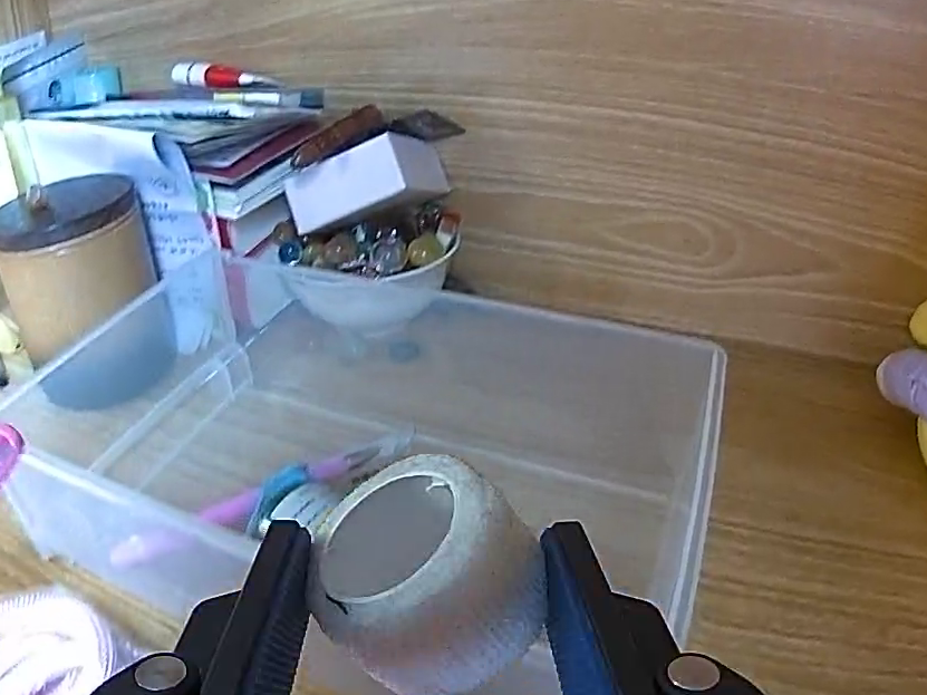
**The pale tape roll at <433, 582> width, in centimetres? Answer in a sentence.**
The width across the pale tape roll at <433, 582> works out to 3.6 cm.

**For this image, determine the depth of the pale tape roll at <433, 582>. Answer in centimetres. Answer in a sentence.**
The z-distance from the camera to the pale tape roll at <433, 582> is 10.0 cm.

